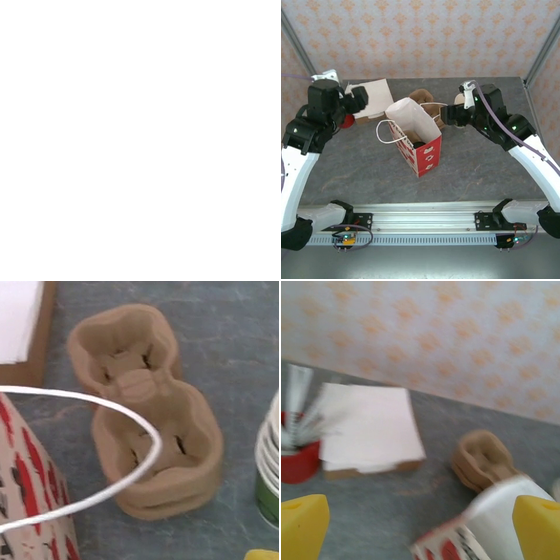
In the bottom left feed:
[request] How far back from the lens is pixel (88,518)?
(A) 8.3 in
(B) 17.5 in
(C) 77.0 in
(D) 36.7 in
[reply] (B)
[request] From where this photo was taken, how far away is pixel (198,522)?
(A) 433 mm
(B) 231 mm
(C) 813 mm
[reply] (A)
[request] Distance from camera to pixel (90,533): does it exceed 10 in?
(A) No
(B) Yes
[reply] (B)
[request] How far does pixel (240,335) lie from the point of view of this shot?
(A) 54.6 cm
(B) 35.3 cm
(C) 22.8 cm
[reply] (A)
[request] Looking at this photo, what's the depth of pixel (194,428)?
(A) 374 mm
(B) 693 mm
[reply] (A)
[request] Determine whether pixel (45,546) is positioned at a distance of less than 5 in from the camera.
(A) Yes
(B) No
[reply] (B)
